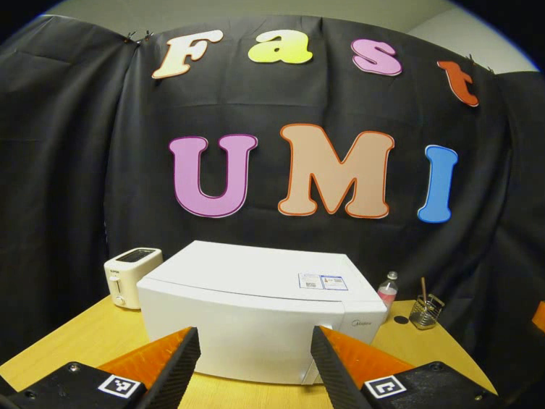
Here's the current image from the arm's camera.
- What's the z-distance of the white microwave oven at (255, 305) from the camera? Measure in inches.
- ~11.2 inches.
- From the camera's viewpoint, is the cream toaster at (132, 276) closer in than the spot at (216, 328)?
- No.
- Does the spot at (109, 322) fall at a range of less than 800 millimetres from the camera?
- Yes.
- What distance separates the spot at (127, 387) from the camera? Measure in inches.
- ~1.9 inches.
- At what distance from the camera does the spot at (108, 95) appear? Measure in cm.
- ~66.8 centimetres.
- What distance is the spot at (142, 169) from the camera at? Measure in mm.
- ~732 millimetres.
